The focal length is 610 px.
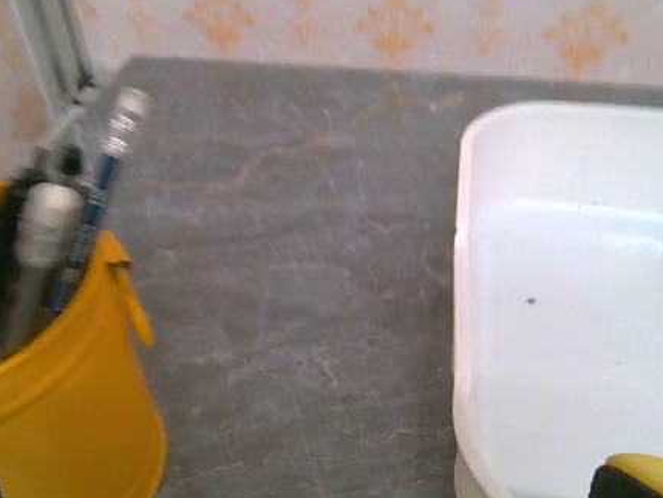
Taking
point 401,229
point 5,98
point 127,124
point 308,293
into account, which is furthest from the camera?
point 5,98

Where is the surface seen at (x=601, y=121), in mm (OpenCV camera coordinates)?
(142, -67, 330)

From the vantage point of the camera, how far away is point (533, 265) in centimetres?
33.3

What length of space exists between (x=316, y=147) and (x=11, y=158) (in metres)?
0.260

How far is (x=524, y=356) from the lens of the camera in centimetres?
29.0

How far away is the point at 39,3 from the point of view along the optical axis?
18.86 inches

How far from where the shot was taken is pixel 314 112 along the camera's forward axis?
0.455m

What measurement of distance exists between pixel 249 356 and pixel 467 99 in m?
0.278

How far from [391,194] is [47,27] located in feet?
1.096

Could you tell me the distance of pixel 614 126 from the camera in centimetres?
33.1

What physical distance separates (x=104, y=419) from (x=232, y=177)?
22.8 cm

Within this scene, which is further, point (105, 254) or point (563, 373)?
point (563, 373)

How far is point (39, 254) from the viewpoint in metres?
0.172

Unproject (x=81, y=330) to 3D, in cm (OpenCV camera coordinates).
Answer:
(-7.2, 2.3, 16.8)

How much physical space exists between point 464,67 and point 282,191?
0.204 metres

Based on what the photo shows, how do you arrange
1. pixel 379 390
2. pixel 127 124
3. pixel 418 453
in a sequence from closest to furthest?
pixel 127 124 → pixel 418 453 → pixel 379 390

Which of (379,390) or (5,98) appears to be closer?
(379,390)

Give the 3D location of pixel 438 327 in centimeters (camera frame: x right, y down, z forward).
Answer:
(5.3, 3.9, 30.7)

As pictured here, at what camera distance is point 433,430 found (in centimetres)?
26.4

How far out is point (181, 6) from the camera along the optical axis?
1.625 ft

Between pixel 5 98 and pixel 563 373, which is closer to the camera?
pixel 563 373

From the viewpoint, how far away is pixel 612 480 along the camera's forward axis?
0.090m

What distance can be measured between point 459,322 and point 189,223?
0.651 feet
